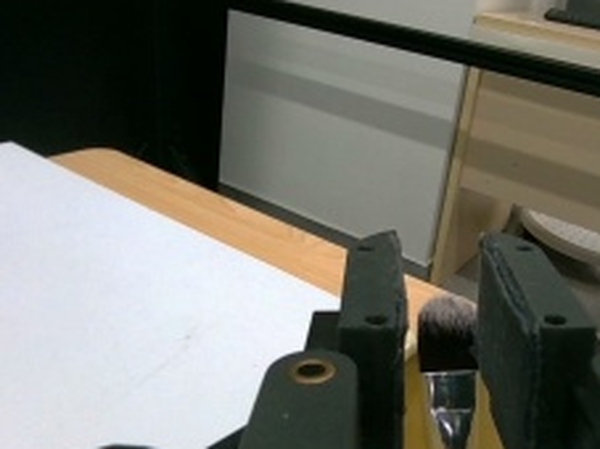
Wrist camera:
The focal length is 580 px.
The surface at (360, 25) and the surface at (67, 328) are 0.94 m apart.
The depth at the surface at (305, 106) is 1.68 m.
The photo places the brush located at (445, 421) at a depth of 0.17 m.
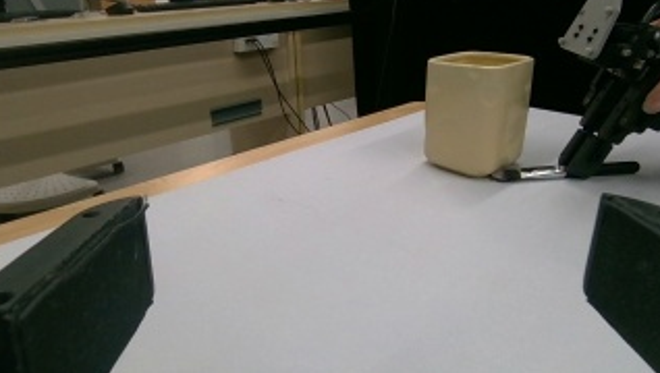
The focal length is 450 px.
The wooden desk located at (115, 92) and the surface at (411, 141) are 1.10 m apart.
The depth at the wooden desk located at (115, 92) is 1.34 m.
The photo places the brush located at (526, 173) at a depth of 0.44 m.
